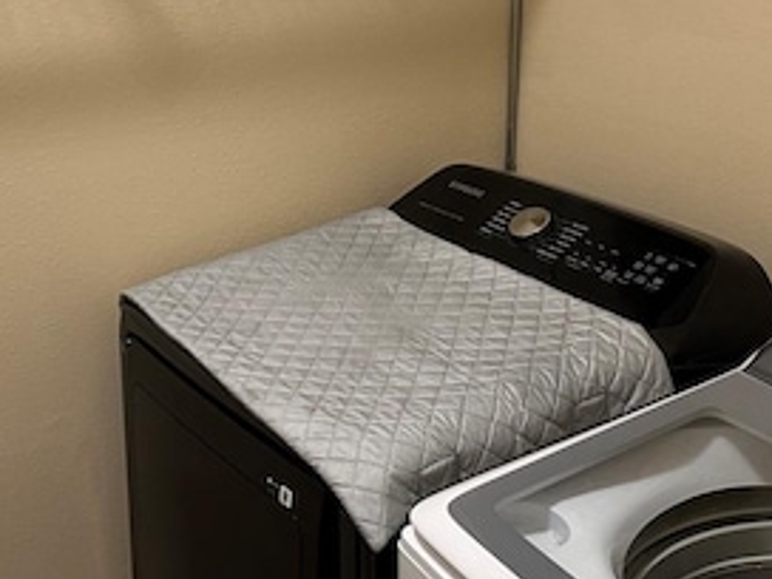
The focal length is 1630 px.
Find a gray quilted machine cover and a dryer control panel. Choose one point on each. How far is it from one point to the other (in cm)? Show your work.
Gray quilted machine cover: pixel (401, 359), depth ~ 180.3 cm
Dryer control panel: pixel (608, 262), depth ~ 195.1 cm
Gap in the image plane ~ 27.6 cm
Depth gap = 195.1 - 180.3 = 14.8 cm
Total distance = sqrt(gap in the image plane**2 + depth gap**2) = sqrt(27.6**2 + 14.8**2) = 31.3 cm
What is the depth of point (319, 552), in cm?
165.5
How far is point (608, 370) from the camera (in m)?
1.79
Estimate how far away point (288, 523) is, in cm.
169.8
